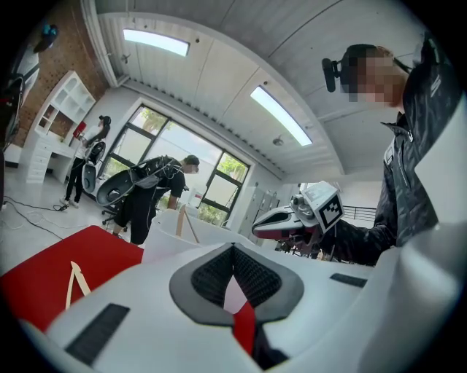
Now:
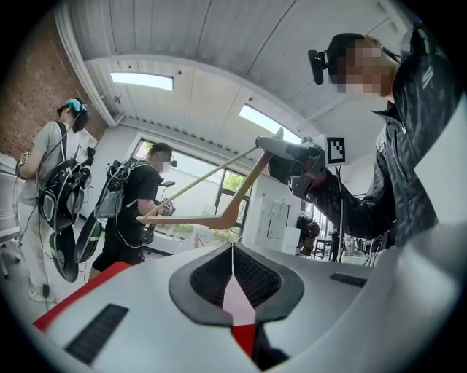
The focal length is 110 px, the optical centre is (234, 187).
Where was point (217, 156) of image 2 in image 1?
[217, 135]
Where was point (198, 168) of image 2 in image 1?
[195, 145]
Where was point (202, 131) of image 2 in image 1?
[207, 106]
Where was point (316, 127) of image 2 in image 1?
[324, 129]
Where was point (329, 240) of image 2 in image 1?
hidden
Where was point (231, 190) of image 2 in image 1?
[225, 173]
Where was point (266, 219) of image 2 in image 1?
[254, 209]
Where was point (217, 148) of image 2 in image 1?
[219, 128]
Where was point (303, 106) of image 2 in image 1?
[317, 104]
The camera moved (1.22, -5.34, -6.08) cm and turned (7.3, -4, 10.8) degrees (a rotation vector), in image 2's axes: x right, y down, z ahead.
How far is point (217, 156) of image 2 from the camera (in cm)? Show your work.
In image 1: (217, 135)
Lens distortion: small
With the camera's turn undone = (217, 135) rotated by (-7.3, 4, -10.8) degrees = (218, 155)
Parallax in x = 218 - 217 = 1 px, too small to triangulate
Depth ≈ 293.9 cm
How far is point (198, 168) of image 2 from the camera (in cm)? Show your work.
In image 1: (195, 145)
Lens distortion: small
With the camera's turn undone = (195, 145) rotated by (-7.3, 4, -10.8) degrees = (199, 168)
Parallax in x = 199 - 198 = 1 px, too small to triangulate
Depth ≈ 305.7 cm
